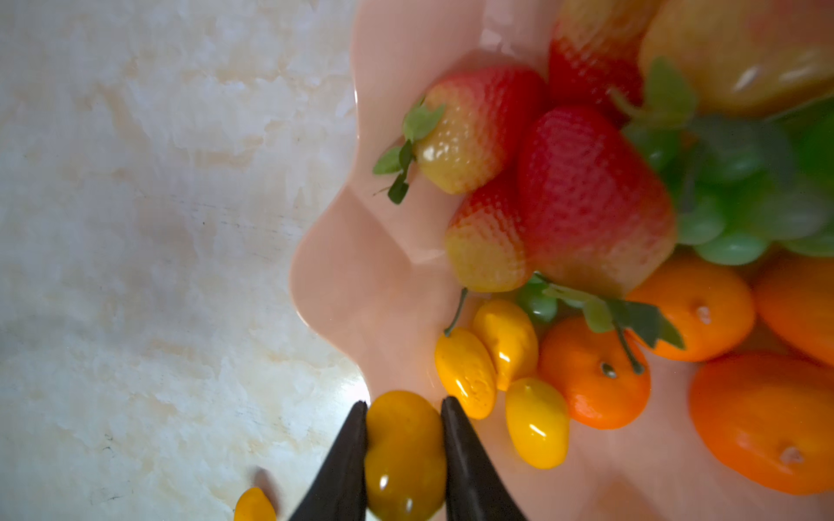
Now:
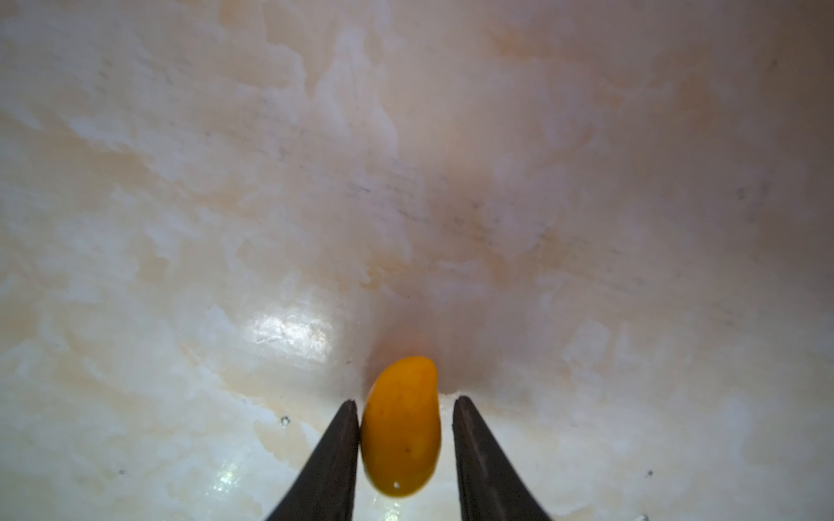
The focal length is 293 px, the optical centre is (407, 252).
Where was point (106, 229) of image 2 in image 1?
[167, 434]
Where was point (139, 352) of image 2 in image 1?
[182, 481]
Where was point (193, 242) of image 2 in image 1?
[192, 438]
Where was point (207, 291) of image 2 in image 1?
[199, 457]
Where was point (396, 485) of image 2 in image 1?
moved
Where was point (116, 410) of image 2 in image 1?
[178, 505]
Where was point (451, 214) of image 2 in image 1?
[271, 424]
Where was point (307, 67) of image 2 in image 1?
[214, 374]
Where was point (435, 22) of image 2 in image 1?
[249, 354]
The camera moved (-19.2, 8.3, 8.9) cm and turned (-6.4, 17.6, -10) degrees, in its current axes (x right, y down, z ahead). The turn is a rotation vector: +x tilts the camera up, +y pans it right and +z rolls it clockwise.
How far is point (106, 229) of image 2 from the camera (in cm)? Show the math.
In image 1: (167, 434)
Lens distortion: small, but non-square pixels can throw off triangulation
Depth ~ 9.3 cm
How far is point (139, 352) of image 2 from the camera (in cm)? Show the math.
In image 1: (182, 481)
Lens distortion: small, but non-square pixels can throw off triangulation
Depth ~ 10.0 cm
